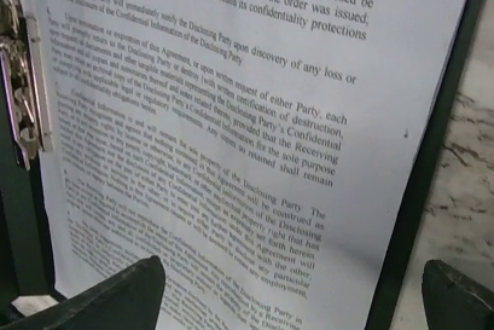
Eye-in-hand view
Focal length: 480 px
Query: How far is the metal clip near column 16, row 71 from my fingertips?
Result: 19.7 centimetres
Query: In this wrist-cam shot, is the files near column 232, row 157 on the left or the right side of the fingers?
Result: left
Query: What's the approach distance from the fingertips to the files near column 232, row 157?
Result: 5.1 centimetres
